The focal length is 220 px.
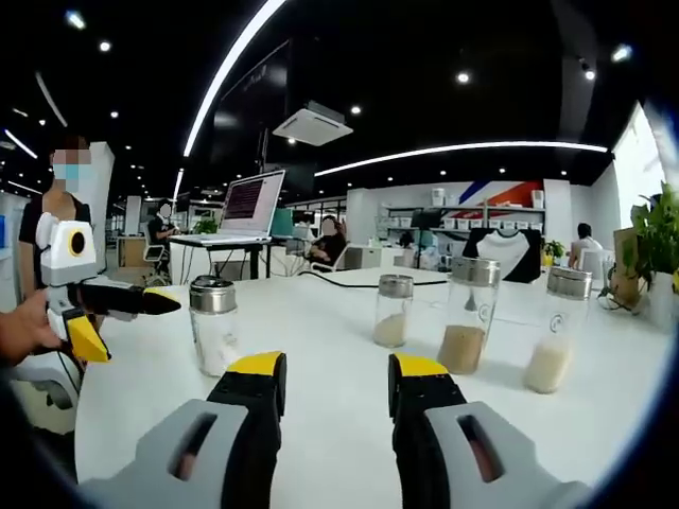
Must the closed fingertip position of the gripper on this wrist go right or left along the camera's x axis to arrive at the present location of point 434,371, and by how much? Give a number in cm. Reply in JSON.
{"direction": "right", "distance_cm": 3.2}

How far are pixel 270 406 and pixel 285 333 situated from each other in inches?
9.77

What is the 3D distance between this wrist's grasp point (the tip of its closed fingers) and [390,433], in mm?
78

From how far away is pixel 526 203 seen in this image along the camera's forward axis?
3.438 meters

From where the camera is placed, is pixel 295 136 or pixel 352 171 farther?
pixel 352 171

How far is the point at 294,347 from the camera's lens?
0.254 metres

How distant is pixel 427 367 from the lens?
89 millimetres

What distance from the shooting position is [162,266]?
10.016 ft

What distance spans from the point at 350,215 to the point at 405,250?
2072 millimetres

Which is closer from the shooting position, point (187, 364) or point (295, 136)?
point (187, 364)

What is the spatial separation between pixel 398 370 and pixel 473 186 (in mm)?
5715

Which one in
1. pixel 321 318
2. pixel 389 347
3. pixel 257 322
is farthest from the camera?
pixel 321 318

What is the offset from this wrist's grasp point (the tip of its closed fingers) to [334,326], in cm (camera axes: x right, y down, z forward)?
(-1.6, 5.6, 20.5)

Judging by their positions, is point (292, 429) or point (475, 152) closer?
point (292, 429)

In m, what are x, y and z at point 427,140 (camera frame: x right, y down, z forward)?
(1.721, -2.186, 3.672)

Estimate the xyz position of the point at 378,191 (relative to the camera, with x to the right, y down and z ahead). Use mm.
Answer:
(1053, -1624, 5593)

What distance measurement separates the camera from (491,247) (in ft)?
3.141

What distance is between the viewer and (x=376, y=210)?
18.442 feet

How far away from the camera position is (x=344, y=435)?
11.8cm

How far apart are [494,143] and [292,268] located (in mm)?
3561

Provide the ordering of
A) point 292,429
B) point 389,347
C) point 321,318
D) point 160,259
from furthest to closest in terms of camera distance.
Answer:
point 160,259 → point 321,318 → point 389,347 → point 292,429

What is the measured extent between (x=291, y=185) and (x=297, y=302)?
1698 millimetres

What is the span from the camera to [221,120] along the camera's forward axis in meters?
0.822

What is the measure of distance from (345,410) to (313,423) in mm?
29

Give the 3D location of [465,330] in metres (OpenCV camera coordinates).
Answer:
(0.126, 0.076, 0.187)

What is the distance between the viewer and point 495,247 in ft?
3.067

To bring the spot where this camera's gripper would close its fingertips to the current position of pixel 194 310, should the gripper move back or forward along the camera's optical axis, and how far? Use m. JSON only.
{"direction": "forward", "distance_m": 0.029}
